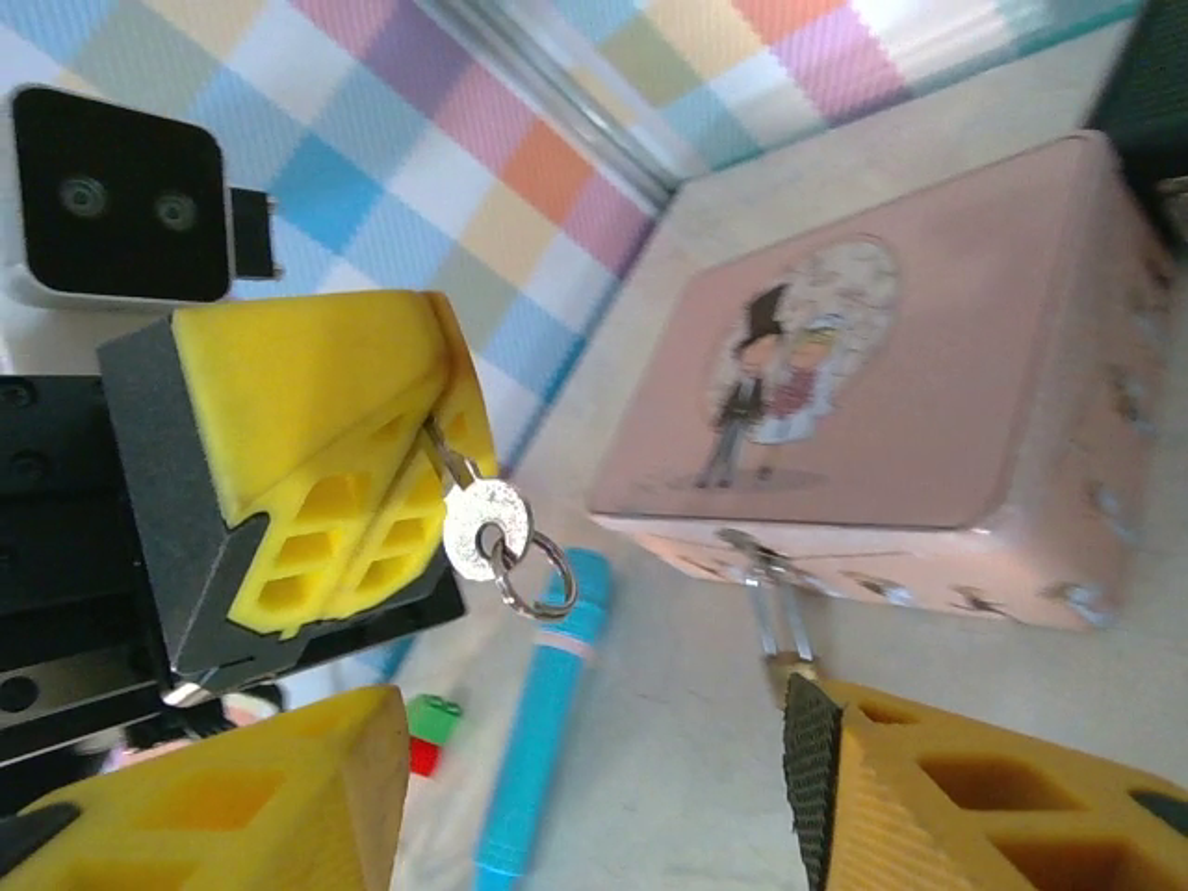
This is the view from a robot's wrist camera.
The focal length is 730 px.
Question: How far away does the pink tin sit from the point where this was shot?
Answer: It's about 28.1 cm away.

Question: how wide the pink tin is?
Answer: About 24.8 cm, judging by the image.

